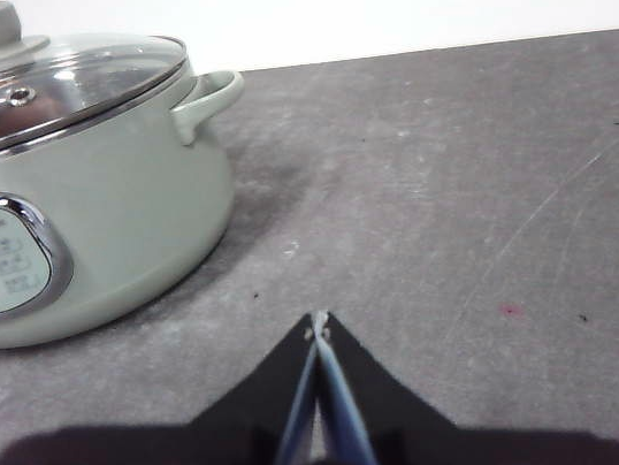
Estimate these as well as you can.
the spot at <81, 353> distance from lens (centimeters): 33.5
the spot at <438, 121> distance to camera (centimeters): 52.2
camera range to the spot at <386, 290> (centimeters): 32.7
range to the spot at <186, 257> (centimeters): 34.8
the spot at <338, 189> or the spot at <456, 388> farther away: spot at <338, 189>
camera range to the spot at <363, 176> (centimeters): 45.7
